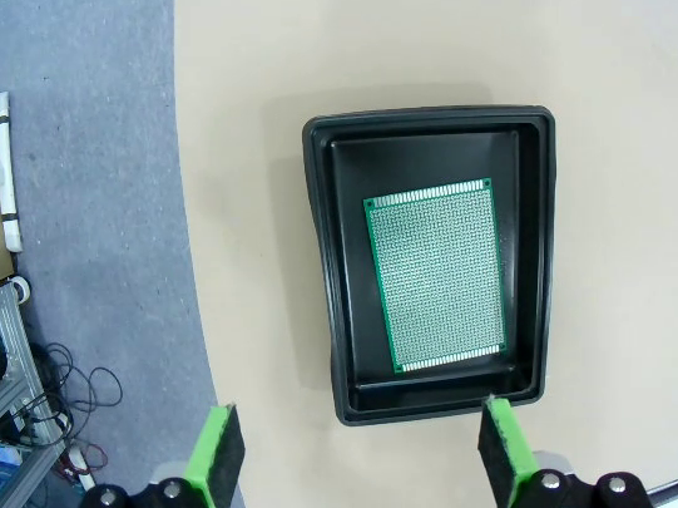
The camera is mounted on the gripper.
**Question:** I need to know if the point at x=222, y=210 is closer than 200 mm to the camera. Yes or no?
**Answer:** No

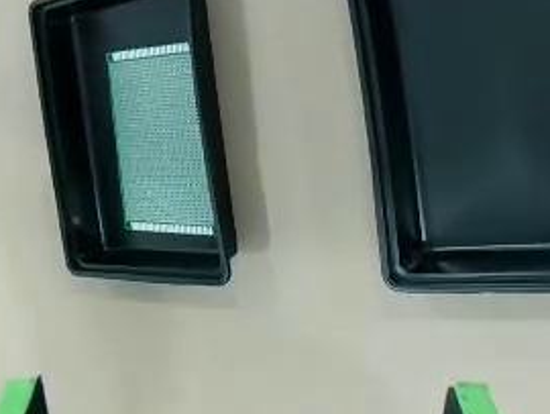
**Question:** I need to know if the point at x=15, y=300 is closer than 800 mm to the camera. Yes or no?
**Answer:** Yes

